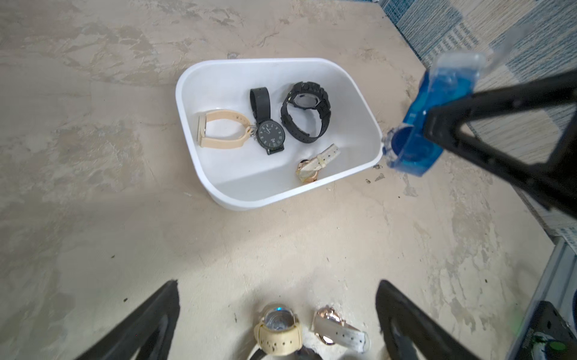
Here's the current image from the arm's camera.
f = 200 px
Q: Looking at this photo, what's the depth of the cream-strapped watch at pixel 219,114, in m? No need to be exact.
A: 0.26 m
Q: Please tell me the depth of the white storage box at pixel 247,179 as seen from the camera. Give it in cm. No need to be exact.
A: 26 cm
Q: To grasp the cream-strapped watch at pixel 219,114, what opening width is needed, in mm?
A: 71 mm
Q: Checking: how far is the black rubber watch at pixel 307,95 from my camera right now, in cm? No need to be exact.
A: 29 cm
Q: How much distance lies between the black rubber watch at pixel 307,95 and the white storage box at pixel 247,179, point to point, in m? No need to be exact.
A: 0.14 m
